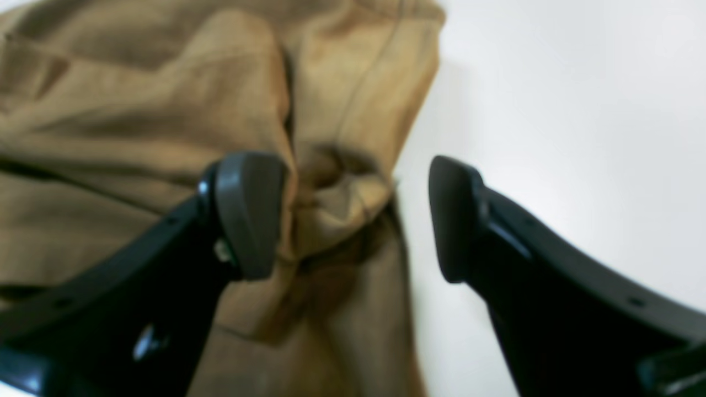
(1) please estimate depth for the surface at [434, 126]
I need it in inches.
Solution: It's 5.5 inches away.
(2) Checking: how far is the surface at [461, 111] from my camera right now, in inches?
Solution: Approximately 5.6 inches.
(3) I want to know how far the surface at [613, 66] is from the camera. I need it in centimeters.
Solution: Around 14.5 centimeters.
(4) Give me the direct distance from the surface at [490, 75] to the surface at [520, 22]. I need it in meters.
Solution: ~0.031 meters
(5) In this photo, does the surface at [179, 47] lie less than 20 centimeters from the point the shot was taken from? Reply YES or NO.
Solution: YES.
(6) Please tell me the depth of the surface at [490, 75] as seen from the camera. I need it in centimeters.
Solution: About 14.3 centimeters.
